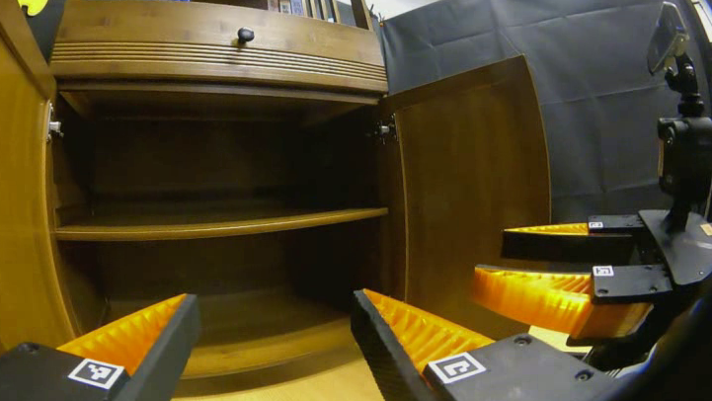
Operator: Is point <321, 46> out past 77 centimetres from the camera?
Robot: Nope
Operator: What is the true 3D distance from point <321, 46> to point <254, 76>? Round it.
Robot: 13 centimetres
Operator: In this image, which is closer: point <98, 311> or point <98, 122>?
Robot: Point <98, 311>
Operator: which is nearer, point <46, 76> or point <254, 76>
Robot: Point <46, 76>
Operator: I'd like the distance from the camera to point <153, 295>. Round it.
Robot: 63 centimetres
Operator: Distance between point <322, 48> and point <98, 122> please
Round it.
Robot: 52 centimetres
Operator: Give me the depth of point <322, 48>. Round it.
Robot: 43 centimetres
